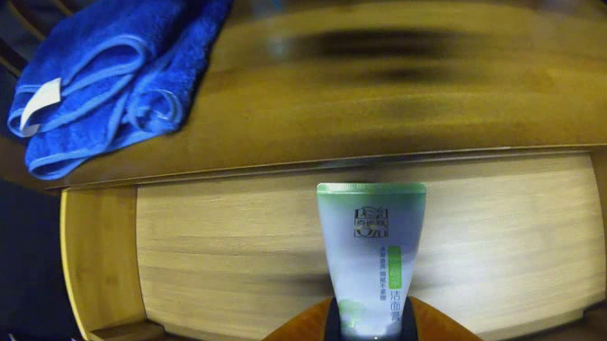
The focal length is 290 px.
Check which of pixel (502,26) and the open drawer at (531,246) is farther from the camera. the open drawer at (531,246)
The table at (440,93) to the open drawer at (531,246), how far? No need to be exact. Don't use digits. seven inches
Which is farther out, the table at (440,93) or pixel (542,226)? pixel (542,226)
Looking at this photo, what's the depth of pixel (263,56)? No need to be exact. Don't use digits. six inches
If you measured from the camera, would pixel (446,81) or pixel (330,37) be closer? pixel (446,81)
